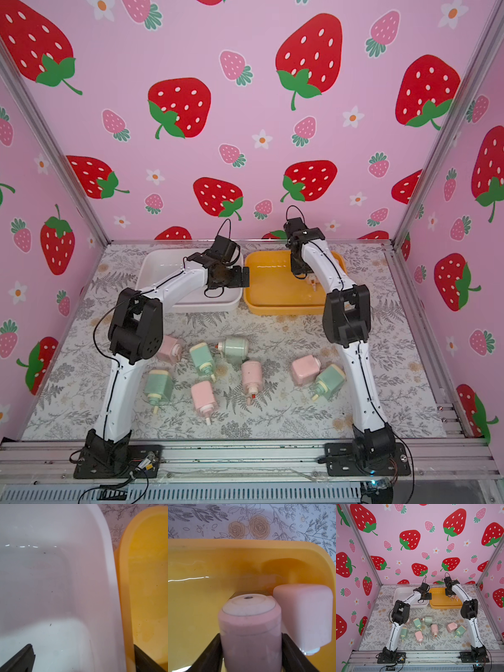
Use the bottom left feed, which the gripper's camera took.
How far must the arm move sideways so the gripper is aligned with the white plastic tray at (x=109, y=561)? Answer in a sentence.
The sideways correction needed to align the end effector with the white plastic tray at (x=109, y=561) is 2 cm right.
